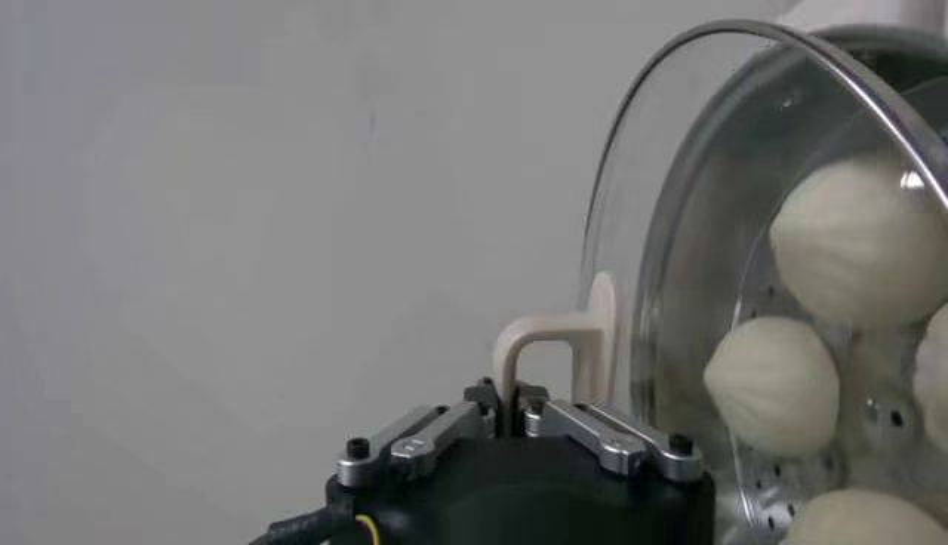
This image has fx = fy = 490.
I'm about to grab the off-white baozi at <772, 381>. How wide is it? approx. 6.2 centimetres
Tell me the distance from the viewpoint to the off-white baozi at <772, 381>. approx. 25.0 centimetres
